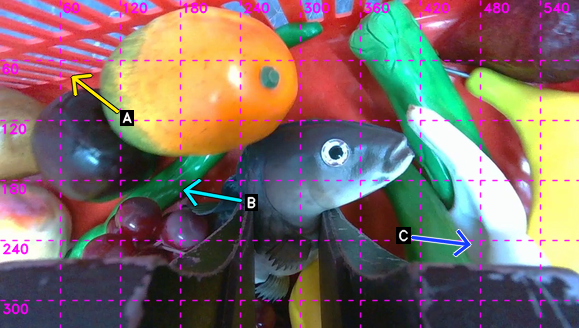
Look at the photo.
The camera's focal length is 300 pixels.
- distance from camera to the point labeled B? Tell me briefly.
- Around 7in.
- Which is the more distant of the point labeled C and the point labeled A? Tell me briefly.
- It would be the point labeled A.
